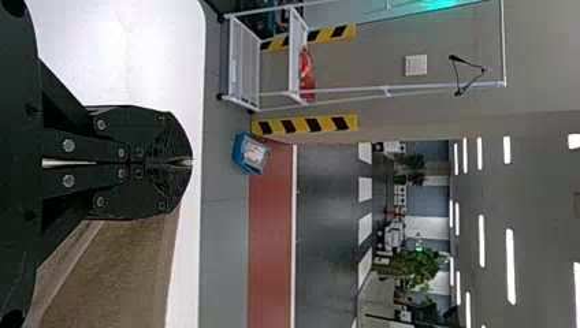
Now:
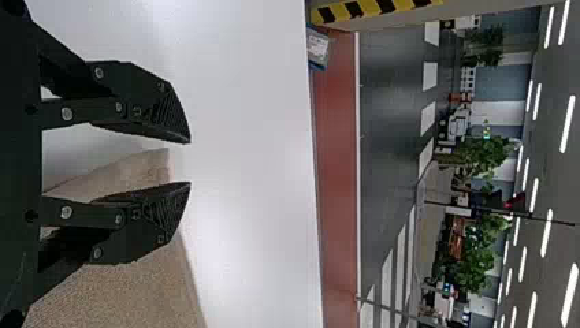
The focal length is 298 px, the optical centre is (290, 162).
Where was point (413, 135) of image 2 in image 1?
[352, 245]
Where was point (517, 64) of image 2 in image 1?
[438, 186]
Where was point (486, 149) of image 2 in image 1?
[420, 261]
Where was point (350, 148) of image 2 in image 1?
[285, 251]
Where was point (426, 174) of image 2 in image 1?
[366, 284]
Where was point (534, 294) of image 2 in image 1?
out of view
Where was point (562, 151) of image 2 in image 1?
[482, 264]
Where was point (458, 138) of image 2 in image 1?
[395, 249]
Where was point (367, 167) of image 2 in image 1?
[303, 273]
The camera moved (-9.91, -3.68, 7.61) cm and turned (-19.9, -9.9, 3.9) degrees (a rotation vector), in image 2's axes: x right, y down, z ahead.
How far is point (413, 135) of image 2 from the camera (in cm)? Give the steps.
Match in image 1: (352, 245)
Lens distortion: small
With the camera's turn undone = (352, 245) rotated by (19.9, 9.9, -3.9) degrees = (408, 134)
Parallax in x = 408 − 413 = -5 px, too small to triangulate
Depth ≈ 545.3 cm
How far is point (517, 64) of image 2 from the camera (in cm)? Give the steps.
Match in image 1: (438, 186)
Lens distortion: small
With the camera's turn undone = (438, 186) rotated by (19.9, 9.9, -3.9) degrees = (515, 63)
Parallax in x = 515 − 517 = -2 px, too small to triangulate
Depth ≈ 1118.2 cm
